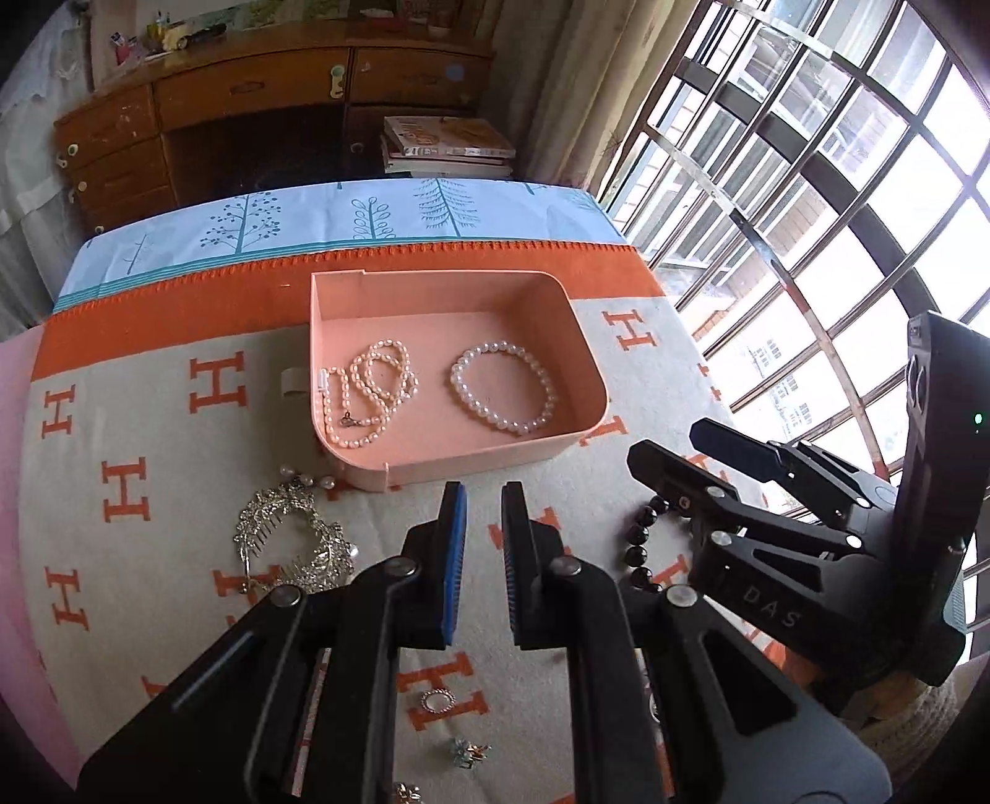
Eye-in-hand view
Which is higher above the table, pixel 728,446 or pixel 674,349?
pixel 728,446
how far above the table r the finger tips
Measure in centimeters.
10.1
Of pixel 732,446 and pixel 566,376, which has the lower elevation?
pixel 566,376
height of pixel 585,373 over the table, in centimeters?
3.6
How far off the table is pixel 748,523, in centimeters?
14.3
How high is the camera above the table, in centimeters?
22.8
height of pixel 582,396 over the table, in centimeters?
2.6
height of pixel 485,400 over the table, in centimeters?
0.0
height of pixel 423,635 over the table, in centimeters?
15.2
